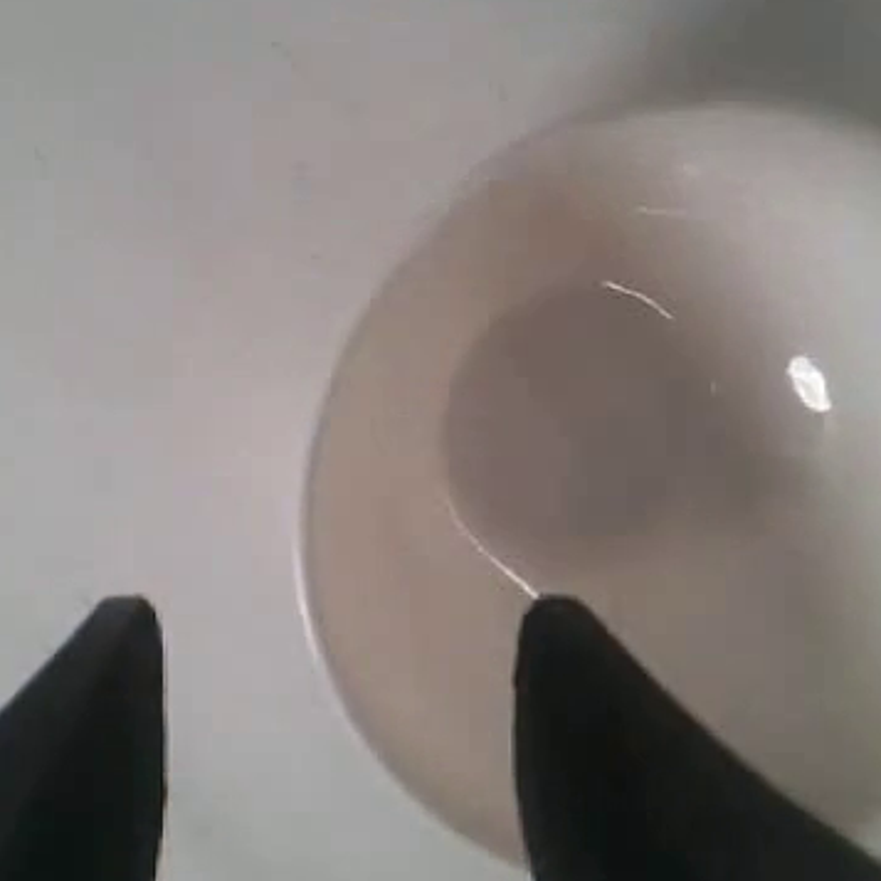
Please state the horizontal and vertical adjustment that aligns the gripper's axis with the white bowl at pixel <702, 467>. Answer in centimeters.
6.4 right / 2.1 down
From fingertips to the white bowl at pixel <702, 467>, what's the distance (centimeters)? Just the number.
11.5
